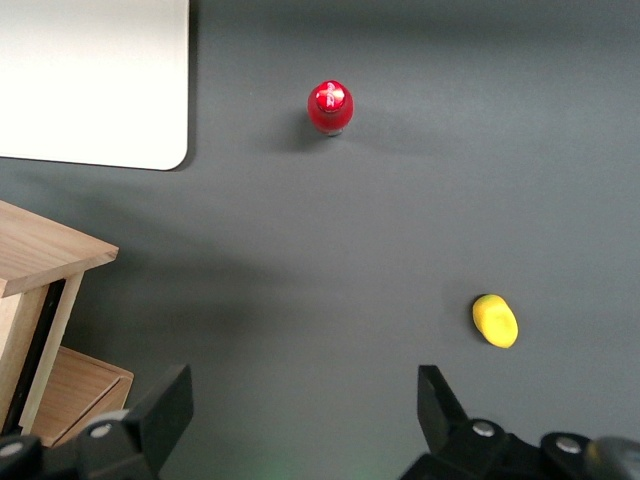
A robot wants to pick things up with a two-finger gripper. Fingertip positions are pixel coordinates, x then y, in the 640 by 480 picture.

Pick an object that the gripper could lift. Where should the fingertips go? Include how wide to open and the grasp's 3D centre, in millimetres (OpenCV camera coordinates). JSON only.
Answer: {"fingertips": [[305, 100], [355, 107]], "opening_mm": 51, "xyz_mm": [6, -138, 388]}

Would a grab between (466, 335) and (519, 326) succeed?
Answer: Yes

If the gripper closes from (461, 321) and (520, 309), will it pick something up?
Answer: Yes

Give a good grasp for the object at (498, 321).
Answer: [[473, 332], [508, 300]]

